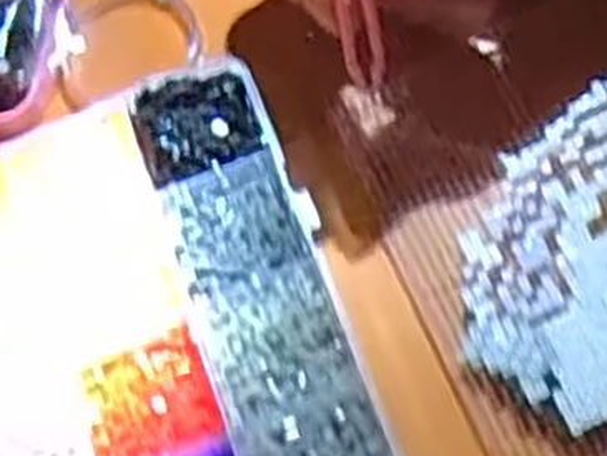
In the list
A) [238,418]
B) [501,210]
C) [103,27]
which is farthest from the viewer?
[103,27]

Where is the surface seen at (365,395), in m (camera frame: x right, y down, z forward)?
(0.014, 0.037, 0.261)

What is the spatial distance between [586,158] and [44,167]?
0.450ft

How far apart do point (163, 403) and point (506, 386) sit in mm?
80

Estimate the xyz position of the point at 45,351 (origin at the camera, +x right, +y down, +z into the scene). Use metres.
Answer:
(-0.060, 0.029, 0.280)

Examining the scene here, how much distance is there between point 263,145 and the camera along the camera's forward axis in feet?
0.959

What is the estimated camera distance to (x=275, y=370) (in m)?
0.269

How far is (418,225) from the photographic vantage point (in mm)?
299

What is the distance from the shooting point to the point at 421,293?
0.295 meters

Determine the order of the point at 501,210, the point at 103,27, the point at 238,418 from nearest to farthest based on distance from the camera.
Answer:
the point at 238,418, the point at 501,210, the point at 103,27

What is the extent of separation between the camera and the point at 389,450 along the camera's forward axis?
0.254m

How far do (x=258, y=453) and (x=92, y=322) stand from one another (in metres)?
0.053

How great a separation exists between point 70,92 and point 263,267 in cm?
9.2

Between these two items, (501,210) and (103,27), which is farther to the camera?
(103,27)

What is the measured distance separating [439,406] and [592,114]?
8.3 centimetres

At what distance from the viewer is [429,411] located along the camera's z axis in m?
0.283

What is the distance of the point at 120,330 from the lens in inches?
11.01

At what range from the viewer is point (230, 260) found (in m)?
0.282

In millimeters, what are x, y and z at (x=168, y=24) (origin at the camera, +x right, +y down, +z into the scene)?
(-39, -59, 339)

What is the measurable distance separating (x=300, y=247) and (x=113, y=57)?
3.78 inches

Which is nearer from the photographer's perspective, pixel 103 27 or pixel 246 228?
pixel 246 228

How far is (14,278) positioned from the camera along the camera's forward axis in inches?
11.40

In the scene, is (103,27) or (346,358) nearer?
(346,358)
